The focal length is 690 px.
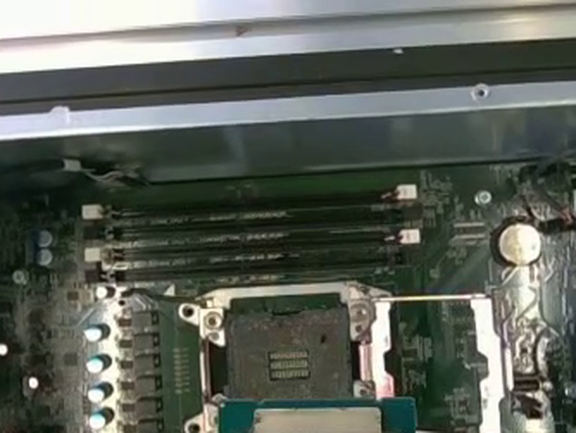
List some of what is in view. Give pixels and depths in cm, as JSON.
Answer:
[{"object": "cpu cover", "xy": [495, 364], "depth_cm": 32.6}]

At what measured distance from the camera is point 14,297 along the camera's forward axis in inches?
12.97

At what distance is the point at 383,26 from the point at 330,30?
2.7 centimetres

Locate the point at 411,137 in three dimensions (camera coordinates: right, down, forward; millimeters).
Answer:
(48, -31, 271)

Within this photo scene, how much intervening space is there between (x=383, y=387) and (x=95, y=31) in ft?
0.752

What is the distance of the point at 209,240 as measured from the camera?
33.1cm

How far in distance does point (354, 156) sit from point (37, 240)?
0.513 ft

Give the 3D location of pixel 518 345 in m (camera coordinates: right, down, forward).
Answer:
(0.110, 0.062, 0.328)

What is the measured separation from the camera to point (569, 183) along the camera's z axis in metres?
0.335

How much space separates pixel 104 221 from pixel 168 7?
11.8 centimetres

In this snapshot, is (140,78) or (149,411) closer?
(140,78)

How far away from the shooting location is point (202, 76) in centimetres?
18.8

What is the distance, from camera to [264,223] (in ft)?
1.088

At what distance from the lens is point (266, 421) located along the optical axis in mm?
157

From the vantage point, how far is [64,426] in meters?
0.323

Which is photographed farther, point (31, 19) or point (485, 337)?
point (31, 19)

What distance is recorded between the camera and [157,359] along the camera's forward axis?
325 millimetres

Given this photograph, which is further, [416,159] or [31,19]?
[31,19]
